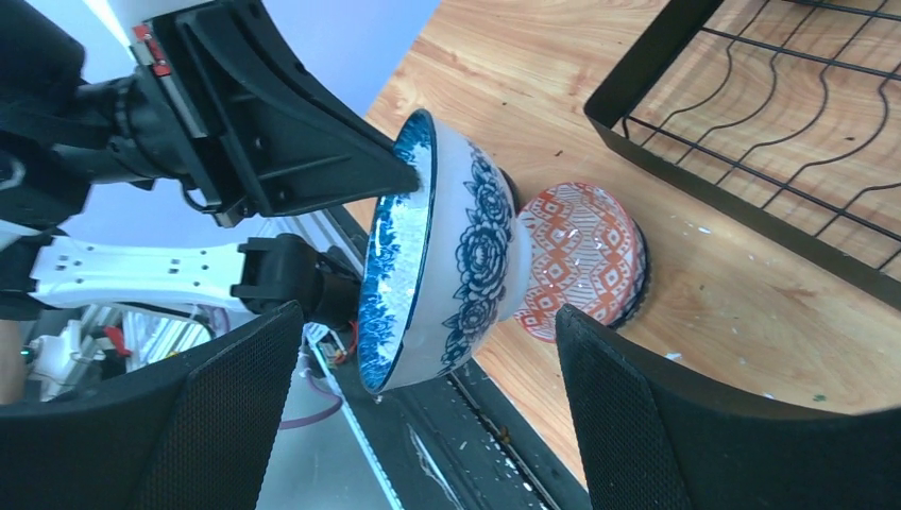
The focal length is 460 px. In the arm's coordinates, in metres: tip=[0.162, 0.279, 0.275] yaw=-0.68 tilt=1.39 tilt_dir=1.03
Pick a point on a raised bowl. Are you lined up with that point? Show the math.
Raised bowl: pixel (462, 255)
Where the gripper would land if lowered straight down: (428, 312)
Offset right in the picture ~ 0.016 m
Offset up in the picture ~ 0.014 m
Picture right, in the arm's axes = (cos(yaw), sin(yaw)) = (cos(-0.68), sin(-0.68)) = (0.778, -0.629)
Picture up, in the arm's axes = (-sin(yaw), cos(yaw)) = (0.629, 0.778)
Move = offset right * picture right + offset up * picture up = 0.016 * (0.778, -0.629) + 0.014 * (0.629, 0.778) = (0.021, 0.001) m
Goal = tip + move = (0.162, 0.279) + (0.021, 0.001) = (0.183, 0.280) m
Distance to move = sqrt(0.021**2 + 0.001**2) = 0.021 m
Lined up (within 0.02 m)? 0.021 >= 0.02, so no
